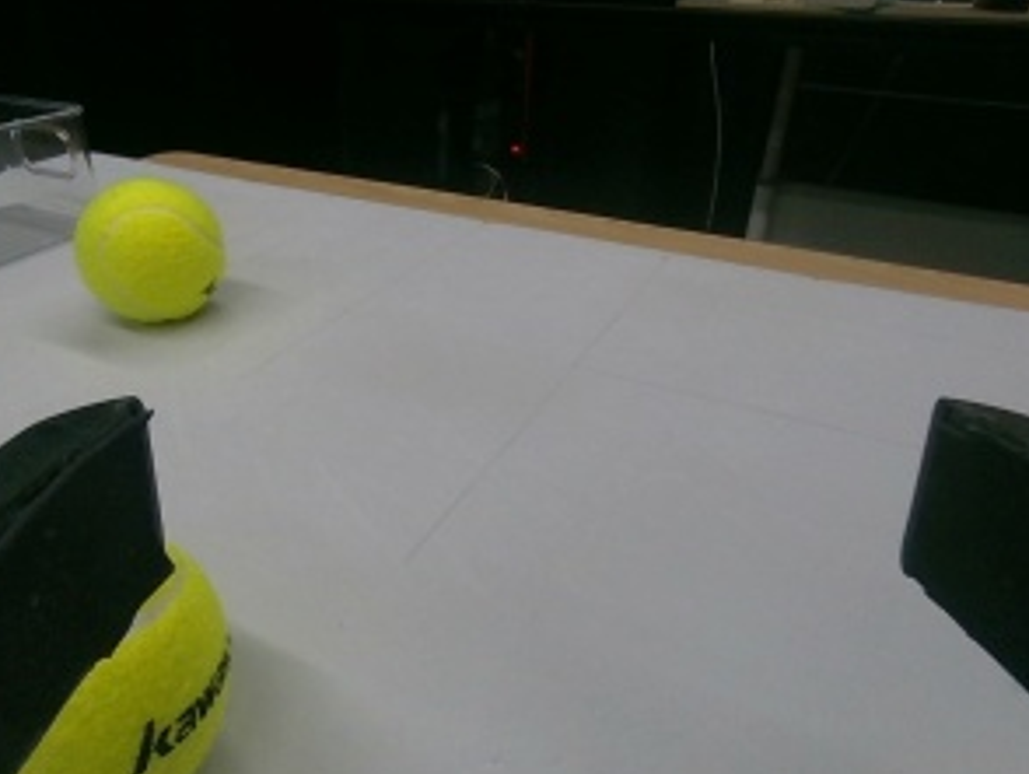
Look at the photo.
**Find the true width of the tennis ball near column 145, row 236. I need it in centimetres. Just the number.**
6.2

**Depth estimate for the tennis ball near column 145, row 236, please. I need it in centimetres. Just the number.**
32.8

